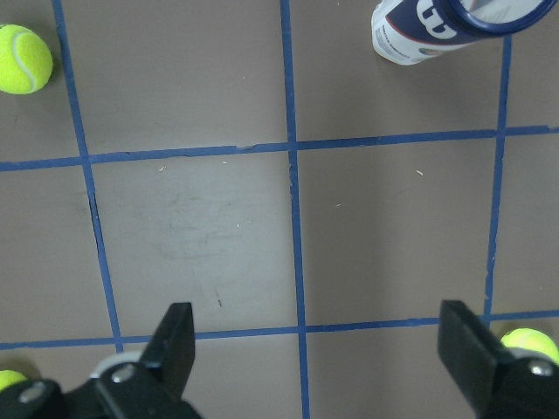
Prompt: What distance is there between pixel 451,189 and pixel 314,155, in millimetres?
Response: Looks like 169 millimetres.

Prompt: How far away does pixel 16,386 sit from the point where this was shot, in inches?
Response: Pixel 16,386 sits about 3.6 inches away.

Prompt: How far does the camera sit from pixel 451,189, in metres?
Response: Depth: 0.484 metres.

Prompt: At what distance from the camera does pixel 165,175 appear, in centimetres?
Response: 47.5 centimetres from the camera.

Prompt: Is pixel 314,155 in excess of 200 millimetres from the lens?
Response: Yes

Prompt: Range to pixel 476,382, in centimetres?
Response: Looks like 11.5 centimetres.

